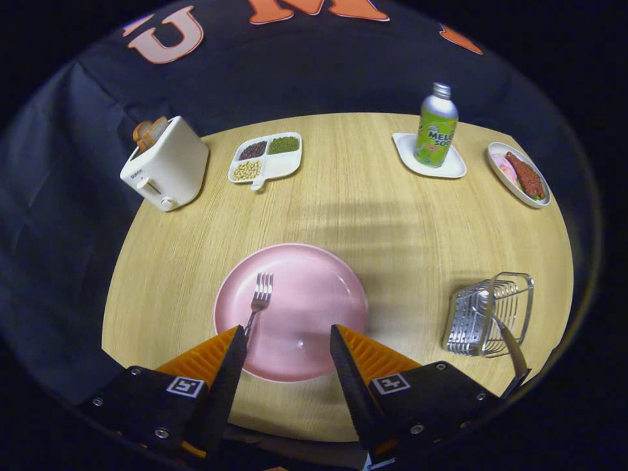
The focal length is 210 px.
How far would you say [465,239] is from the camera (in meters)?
0.271

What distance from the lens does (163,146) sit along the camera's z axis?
0.960 feet

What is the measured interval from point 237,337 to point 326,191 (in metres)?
0.303

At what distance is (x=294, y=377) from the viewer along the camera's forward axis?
0.206 m

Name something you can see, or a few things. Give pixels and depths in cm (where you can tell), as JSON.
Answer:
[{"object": "silver fork", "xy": [258, 303], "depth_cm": 27.4}, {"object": "spoon", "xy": [510, 347]}, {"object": "divided dish", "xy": [265, 159], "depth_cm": 41.7}, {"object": "pink plate", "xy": [314, 308], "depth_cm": 26.3}, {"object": "round wooden table", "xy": [386, 222], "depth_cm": 31.2}, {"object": "white toaster", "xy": [167, 166], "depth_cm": 31.1}]

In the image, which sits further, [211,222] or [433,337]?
[211,222]

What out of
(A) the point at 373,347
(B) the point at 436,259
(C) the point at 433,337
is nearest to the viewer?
(A) the point at 373,347

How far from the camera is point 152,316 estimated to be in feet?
0.943

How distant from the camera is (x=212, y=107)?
1.709 ft

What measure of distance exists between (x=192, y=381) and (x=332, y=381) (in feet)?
0.750

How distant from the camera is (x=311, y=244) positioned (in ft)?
1.036

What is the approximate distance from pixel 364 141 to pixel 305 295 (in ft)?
1.233

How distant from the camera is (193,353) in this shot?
0.290ft

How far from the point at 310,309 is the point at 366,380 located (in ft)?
0.642

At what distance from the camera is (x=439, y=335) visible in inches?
8.50

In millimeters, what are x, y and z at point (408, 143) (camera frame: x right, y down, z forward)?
(207, -223, 387)

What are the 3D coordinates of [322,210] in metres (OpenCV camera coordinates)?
(0.014, -0.047, 0.344)

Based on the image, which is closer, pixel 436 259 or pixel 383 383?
pixel 383 383
